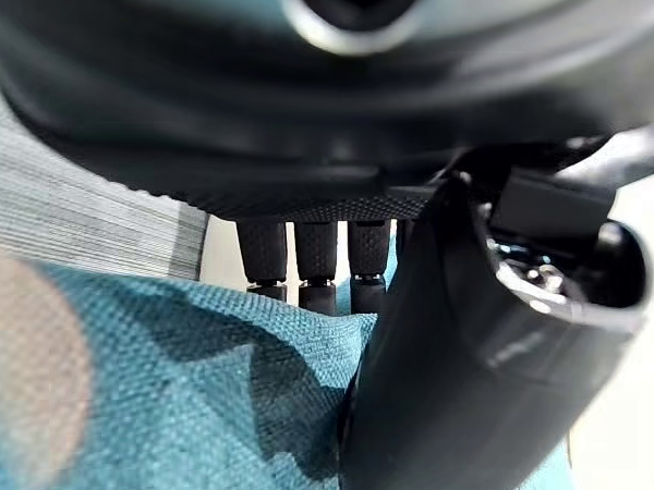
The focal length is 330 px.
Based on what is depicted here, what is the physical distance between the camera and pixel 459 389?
5.9 centimetres

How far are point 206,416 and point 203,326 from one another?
0.020 metres

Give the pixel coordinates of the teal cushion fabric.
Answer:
(174,395)

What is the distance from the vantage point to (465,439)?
0.204ft

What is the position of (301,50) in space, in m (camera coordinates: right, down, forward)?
(-0.003, -0.026, 0.046)

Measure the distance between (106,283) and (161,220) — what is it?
691 millimetres

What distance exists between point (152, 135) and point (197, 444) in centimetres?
6.2

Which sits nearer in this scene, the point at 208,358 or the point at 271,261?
the point at 208,358

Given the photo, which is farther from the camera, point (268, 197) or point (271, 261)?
point (271, 261)

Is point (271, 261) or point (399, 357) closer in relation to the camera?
point (399, 357)

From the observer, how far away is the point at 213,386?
7.7 cm

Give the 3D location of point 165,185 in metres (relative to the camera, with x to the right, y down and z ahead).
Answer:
(-0.034, -0.012, 0.072)

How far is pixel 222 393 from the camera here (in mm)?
78

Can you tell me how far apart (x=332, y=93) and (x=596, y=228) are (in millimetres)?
52

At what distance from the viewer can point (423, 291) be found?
0.206 ft

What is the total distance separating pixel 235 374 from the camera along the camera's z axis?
81 mm

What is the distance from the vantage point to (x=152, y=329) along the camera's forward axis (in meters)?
0.076

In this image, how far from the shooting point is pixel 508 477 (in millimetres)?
66
